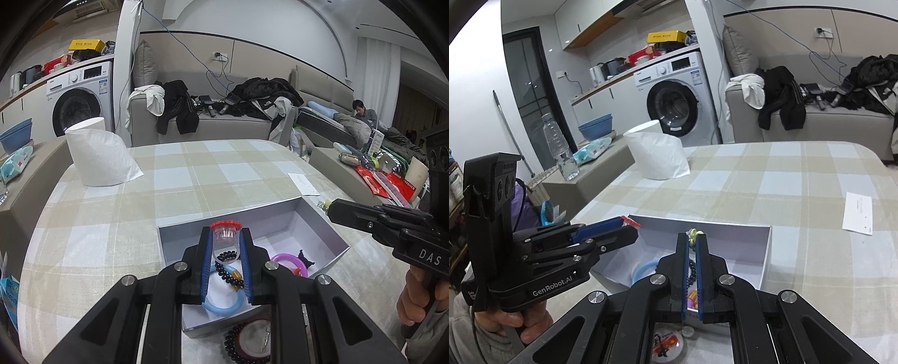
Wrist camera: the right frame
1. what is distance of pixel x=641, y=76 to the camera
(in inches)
56.5 in
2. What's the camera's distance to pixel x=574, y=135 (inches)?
87.5 in
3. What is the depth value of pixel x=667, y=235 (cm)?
24.6 cm
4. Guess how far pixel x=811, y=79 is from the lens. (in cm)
110.0 cm
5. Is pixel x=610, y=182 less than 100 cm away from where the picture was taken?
Yes
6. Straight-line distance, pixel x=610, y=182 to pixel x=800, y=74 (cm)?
151.9 cm
